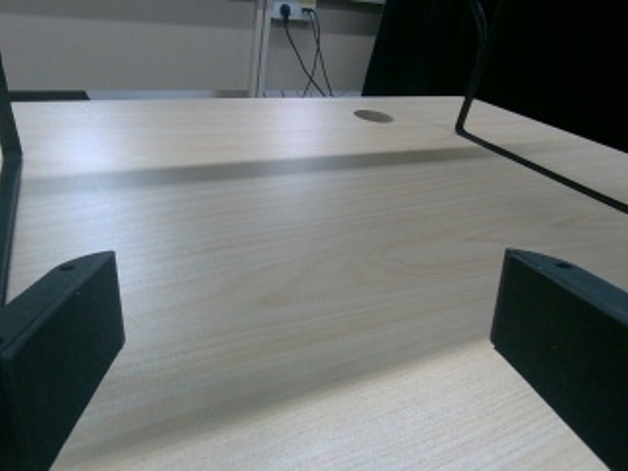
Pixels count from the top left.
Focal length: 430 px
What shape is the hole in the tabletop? Round
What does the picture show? A gripper's two dark jaws over a mostly bare, light wood-grain tabletop with black frames at the sides, and a wall with a plugged-in cable behind it.
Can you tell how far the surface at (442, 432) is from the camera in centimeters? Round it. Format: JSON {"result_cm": 20}
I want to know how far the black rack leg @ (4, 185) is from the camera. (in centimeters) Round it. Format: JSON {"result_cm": 31}
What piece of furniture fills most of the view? Table
